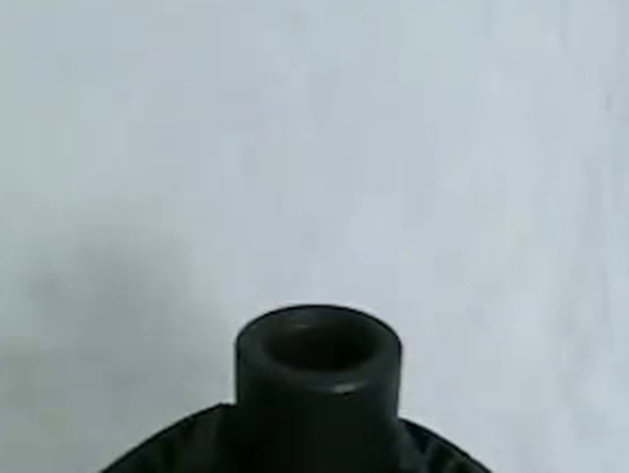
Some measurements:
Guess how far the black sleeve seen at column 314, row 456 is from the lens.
That's 116 millimeters.
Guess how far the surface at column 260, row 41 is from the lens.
That's 188 millimeters.
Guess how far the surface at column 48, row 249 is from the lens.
That's 176 millimeters.
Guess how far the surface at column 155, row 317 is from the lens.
That's 174 millimeters.
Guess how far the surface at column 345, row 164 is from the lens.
That's 182 millimeters.
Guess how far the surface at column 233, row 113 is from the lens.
That's 184 millimeters.
